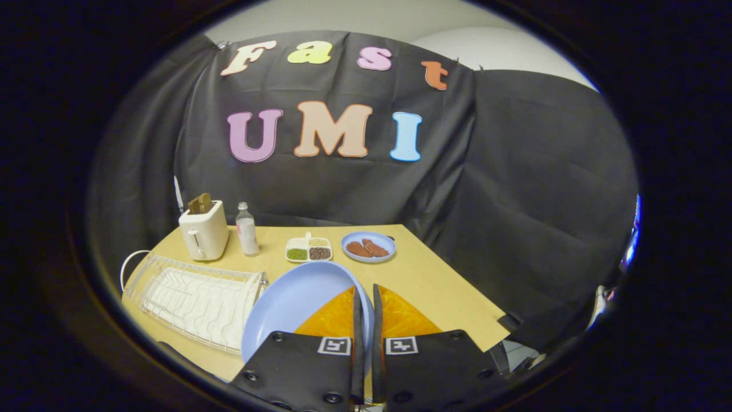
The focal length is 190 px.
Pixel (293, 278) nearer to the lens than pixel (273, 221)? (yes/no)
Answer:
Yes.
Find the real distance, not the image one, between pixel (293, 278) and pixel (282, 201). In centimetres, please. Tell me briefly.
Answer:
I get 71.0 centimetres.
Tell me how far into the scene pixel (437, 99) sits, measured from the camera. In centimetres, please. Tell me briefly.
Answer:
It's roughly 84.8 centimetres from the lens.
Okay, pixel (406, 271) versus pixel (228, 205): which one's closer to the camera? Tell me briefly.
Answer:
That's pixel (406, 271).
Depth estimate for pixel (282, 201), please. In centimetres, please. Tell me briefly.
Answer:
83.2 centimetres or so.
